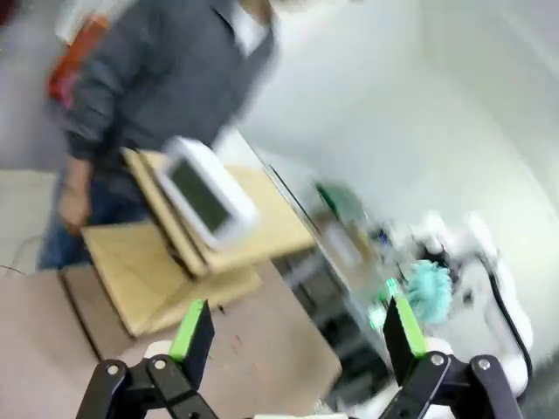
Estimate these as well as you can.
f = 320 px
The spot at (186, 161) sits 0.39 meters from the camera.
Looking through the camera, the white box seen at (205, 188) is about 0.39 meters away.
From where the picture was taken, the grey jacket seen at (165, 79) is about 0.67 meters away.
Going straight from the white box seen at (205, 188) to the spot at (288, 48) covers 1.99 meters.
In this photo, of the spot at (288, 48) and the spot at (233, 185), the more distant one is the spot at (288, 48).
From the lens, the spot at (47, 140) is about 1.78 meters away.
